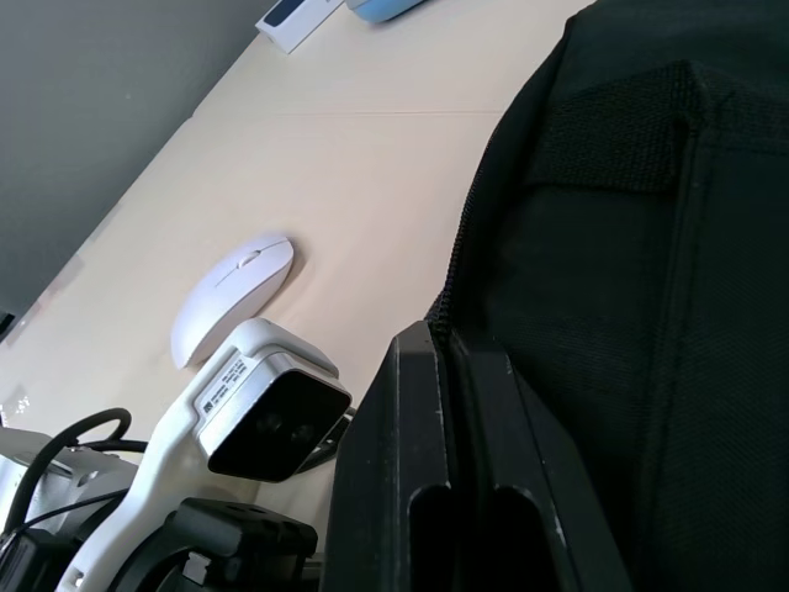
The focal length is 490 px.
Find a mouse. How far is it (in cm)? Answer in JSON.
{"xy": [242, 283], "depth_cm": 30.5}
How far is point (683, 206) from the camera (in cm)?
9.2
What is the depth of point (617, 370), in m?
0.087
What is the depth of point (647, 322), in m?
0.087
